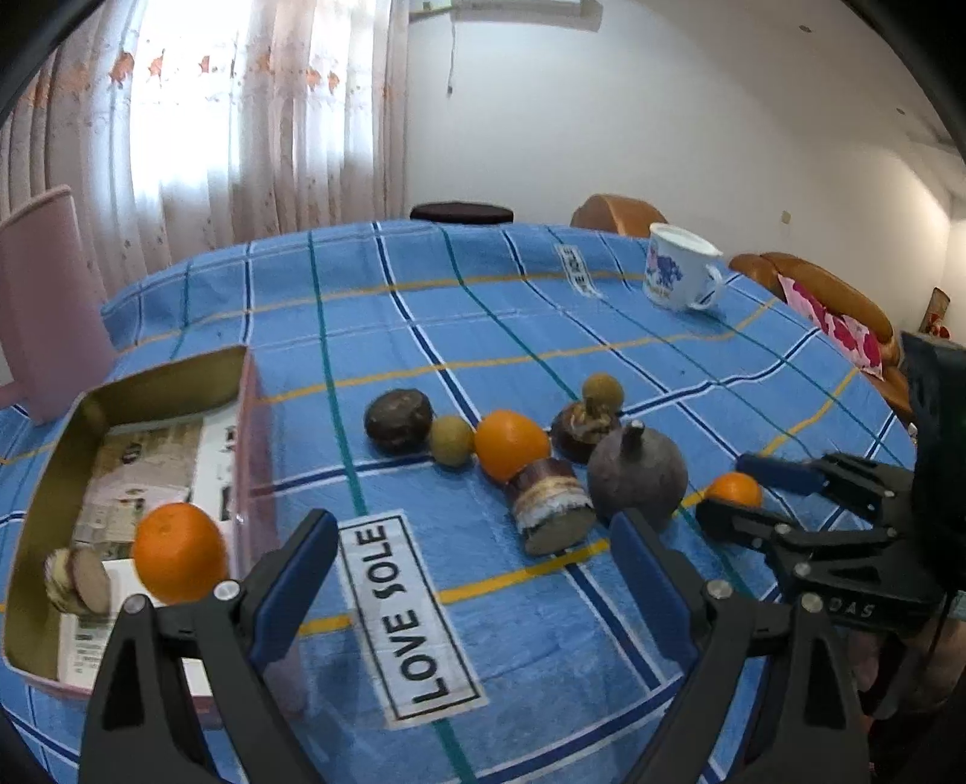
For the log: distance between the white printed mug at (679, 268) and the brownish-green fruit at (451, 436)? approx. 38.1 centimeters
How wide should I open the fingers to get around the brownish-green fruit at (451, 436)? approx. 2.3 centimeters
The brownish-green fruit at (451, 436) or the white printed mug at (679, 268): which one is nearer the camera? the brownish-green fruit
